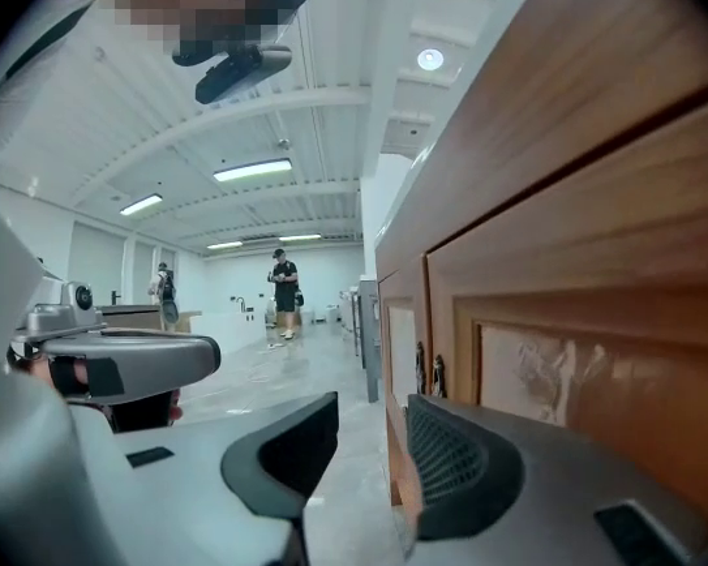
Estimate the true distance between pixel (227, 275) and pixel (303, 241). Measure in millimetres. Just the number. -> 2497
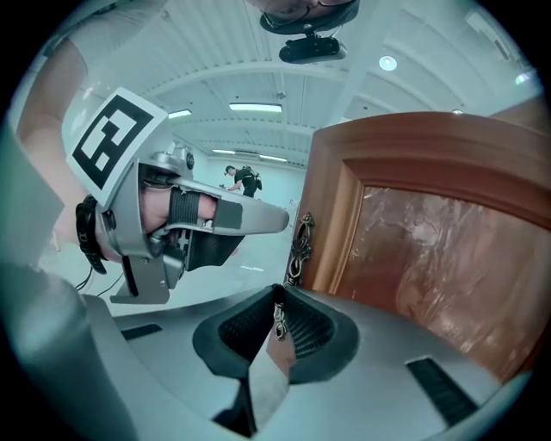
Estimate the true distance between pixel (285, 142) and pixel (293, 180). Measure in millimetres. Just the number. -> 2071
